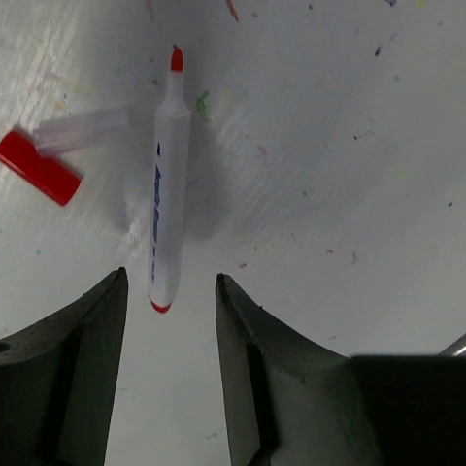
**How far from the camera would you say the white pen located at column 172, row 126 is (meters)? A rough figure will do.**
0.14 m.

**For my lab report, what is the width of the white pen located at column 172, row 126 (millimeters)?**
13 mm.

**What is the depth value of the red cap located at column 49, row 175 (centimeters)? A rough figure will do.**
14 cm.

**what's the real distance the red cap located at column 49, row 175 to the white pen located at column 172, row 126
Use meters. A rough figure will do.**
0.05 m.

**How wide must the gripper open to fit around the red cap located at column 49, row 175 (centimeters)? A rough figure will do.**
1 cm.

